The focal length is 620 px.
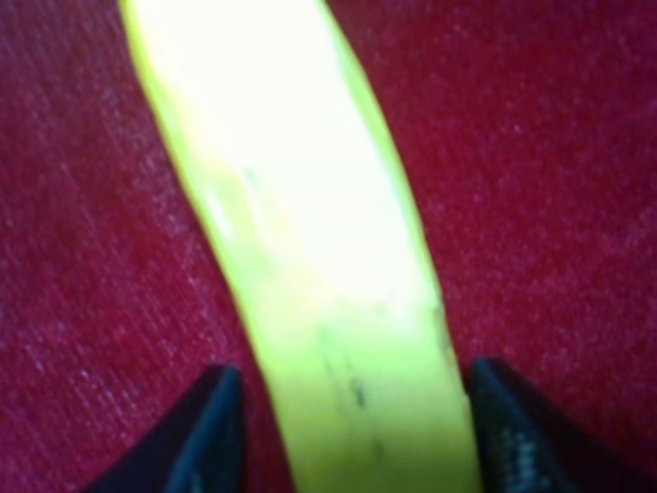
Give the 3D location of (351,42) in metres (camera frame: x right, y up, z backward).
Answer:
(0.005, 0.040, -0.120)

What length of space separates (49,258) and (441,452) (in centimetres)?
8.0

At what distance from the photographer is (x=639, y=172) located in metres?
0.128

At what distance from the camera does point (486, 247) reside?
0.415 ft

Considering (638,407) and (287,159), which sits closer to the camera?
(287,159)

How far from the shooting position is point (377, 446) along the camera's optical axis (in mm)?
104

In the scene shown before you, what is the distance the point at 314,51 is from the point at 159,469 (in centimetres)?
6.4

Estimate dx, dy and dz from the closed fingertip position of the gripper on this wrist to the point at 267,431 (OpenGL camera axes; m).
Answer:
(-0.017, -0.006, -0.006)

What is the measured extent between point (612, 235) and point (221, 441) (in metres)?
0.088

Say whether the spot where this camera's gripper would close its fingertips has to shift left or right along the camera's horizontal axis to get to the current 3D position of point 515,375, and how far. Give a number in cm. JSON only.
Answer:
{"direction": "right", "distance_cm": 2.8}

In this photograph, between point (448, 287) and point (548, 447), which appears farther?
point (448, 287)

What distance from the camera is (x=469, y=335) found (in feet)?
0.420

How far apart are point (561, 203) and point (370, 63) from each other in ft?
0.158

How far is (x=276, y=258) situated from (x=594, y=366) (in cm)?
7.6

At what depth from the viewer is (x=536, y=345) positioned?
0.130 meters

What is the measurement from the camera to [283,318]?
10.0 cm

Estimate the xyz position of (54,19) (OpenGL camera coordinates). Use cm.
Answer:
(-4.9, 4.2, -11.4)

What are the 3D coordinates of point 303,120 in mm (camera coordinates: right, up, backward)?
(-4, 20, -97)

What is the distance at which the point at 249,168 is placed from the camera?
95 millimetres

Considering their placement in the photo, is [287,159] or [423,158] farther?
[423,158]

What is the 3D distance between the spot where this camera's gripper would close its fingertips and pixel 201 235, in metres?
0.044

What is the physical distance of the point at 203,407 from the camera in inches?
3.82

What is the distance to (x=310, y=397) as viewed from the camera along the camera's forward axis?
103mm
